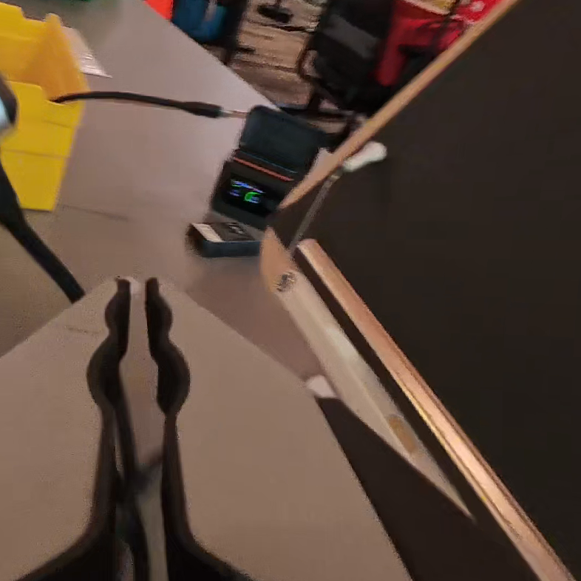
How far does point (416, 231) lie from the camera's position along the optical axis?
0.31m

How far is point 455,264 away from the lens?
0.29m

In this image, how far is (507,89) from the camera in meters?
0.33

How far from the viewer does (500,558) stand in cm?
7.7

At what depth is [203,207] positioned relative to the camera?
22.48 inches

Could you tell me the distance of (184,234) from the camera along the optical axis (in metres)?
0.51

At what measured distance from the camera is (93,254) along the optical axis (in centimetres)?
43.7

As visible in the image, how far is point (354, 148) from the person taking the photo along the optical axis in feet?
1.21

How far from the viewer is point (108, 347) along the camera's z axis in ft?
0.33
